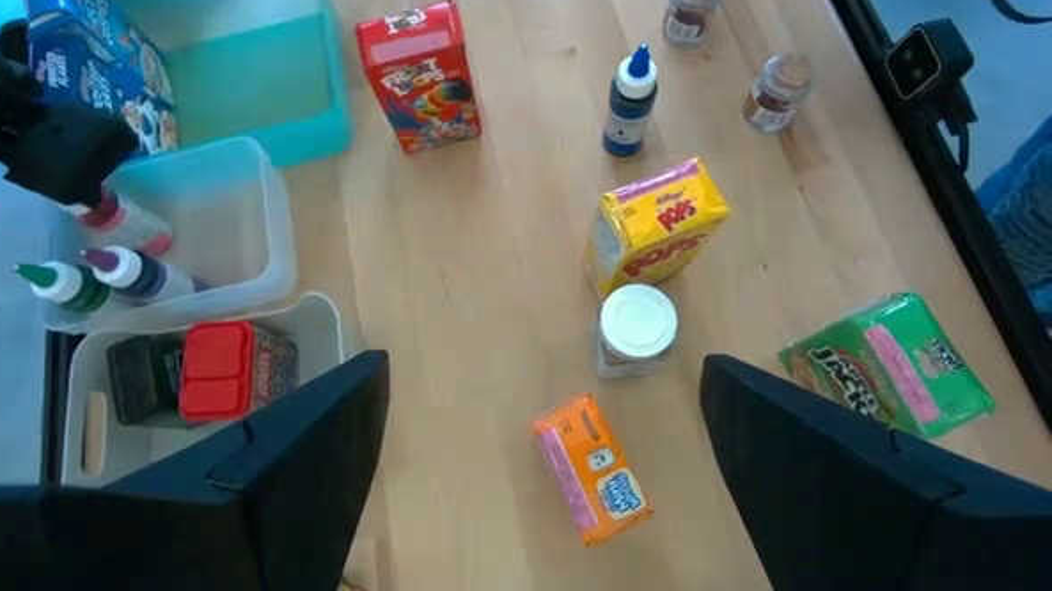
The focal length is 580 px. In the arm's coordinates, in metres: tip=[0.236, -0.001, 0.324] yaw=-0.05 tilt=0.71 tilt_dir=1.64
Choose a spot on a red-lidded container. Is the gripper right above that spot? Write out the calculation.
Red-lidded container: pixel (242, 359)
Spot straight below the gripper: (550, 449)
Gap right in the picture: about -0.204 m
Gap up in the picture: about 0.061 m
Picture right, in the arm's axes = (cos(yaw), sin(yaw)) = (cos(-0.05), sin(-0.05)) = (0.999, -0.050)
Picture up, in the arm's axes = (-sin(yaw), cos(yaw)) = (0.050, 0.999)
Move = gap right * picture right + gap up * picture up = -0.204 * (0.999, -0.050) + 0.061 * (0.050, 0.999) = (-0.201, 0.071) m
New position = tip + move = (0.236, -0.001) + (-0.201, 0.071) = (0.035, 0.070) m
Distance to move = sqrt((-0.201)^2 + 0.071^2) = 0.213 m
Lined up (within 0.02 m)? 0.213 >= 0.02, so no
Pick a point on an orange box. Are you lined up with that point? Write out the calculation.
Orange box: pixel (580, 448)
Spot straight below the gripper: (550, 449)
Gap right in the picture: about 0.016 m
Gap up in the picture: about 0.000 m
Picture right, in the arm's axes = (cos(yaw), sin(yaw)) = (cos(-0.05), sin(-0.05)) = (0.999, -0.050)
Picture up, in the arm's axes = (-sin(yaw), cos(yaw)) = (0.050, 0.999)
Move = gap right * picture right + gap up * picture up = 0.016 * (0.999, -0.050) + 0.000 * (0.050, 0.999) = (0.016, -0.001) m
New position = tip + move = (0.236, -0.001) + (0.016, -0.001) = (0.252, -0.002) m
Distance to move = sqrt(0.016^2 + (-0.001)^2) = 0.016 m
Lined up (within 0.02 m)? 0.016 < 0.02, so yes
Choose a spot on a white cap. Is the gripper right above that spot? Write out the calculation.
White cap: pixel (635, 315)
Spot straight below the gripper: (550, 449)
Gap right in the picture: about 0.053 m
Gap up in the picture: about 0.077 m
Picture right, in the arm's axes = (cos(yaw), sin(yaw)) = (cos(-0.05), sin(-0.05)) = (0.999, -0.050)
Picture up, in the arm's axes = (-sin(yaw), cos(yaw)) = (0.050, 0.999)
Move = gap right * picture right + gap up * picture up = 0.053 * (0.999, -0.050) + 0.077 * (0.050, 0.999) = (0.057, 0.074) m
New position = tip + move = (0.236, -0.001) + (0.057, 0.074) = (0.293, 0.073) m
Distance to move = sqrt(0.057^2 + 0.074^2) = 0.093 m
Lined up (within 0.02 m)? 0.093 >= 0.02, so no
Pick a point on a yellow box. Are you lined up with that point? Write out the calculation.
Yellow box: pixel (659, 215)
Spot straight below the gripper: (550, 449)
Gap right in the picture: about 0.069 m
Gap up in the picture: about 0.132 m
Picture right, in the arm's axes = (cos(yaw), sin(yaw)) = (cos(-0.05), sin(-0.05)) = (0.999, -0.050)
Picture up, in the arm's axes = (-sin(yaw), cos(yaw)) = (0.050, 0.999)
Move = gap right * picture right + gap up * picture up = 0.069 * (0.999, -0.050) + 0.132 * (0.050, 0.999) = (0.076, 0.128) m
New position = tip + move = (0.236, -0.001) + (0.076, 0.128) = (0.312, 0.127) m
Distance to move = sqrt(0.076^2 + 0.128^2) = 0.149 m
Lined up (within 0.02 m)? 0.149 >= 0.02, so no
